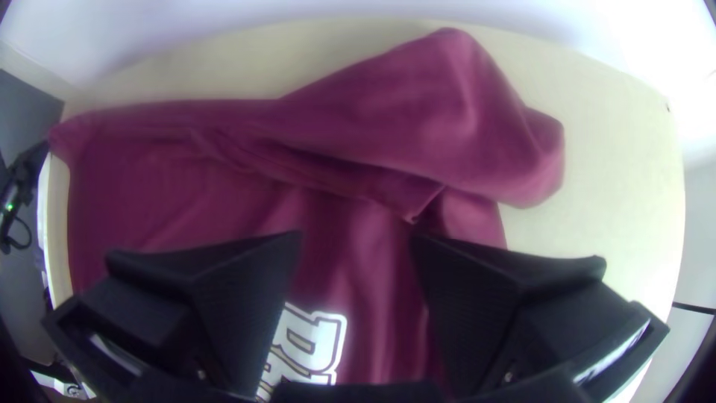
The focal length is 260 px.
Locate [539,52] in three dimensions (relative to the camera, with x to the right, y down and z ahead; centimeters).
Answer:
(14.0, -9.2, 14.6)

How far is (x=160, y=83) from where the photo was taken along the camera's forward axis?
0.199m

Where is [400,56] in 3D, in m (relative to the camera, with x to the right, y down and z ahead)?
(0.022, -0.062, 0.128)

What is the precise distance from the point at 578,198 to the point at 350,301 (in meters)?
0.160

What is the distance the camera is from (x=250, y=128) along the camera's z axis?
5.61 inches

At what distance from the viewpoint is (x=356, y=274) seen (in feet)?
0.389

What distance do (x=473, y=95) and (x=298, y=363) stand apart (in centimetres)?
19.0

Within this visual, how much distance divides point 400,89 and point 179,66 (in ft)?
0.740

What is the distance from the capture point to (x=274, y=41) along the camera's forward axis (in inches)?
7.08

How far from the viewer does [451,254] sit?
0.072 meters

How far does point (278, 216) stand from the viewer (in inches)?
5.39

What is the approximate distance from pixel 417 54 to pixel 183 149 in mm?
187

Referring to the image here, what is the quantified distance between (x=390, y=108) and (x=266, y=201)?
92 millimetres

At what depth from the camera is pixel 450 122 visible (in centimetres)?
11.9

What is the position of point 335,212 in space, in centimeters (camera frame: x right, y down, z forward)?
(-1.2, 2.1, 13.0)

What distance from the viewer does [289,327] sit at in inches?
5.17

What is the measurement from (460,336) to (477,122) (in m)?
0.099

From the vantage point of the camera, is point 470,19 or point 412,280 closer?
point 412,280

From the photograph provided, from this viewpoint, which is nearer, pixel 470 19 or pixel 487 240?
pixel 487 240

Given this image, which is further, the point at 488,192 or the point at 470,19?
the point at 470,19

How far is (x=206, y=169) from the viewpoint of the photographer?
168mm
